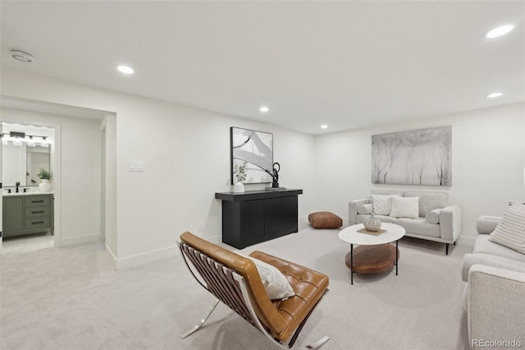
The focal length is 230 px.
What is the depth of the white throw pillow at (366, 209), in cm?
425.0
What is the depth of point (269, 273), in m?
1.394
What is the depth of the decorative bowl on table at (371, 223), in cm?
281.2
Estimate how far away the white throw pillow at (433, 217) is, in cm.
349.7
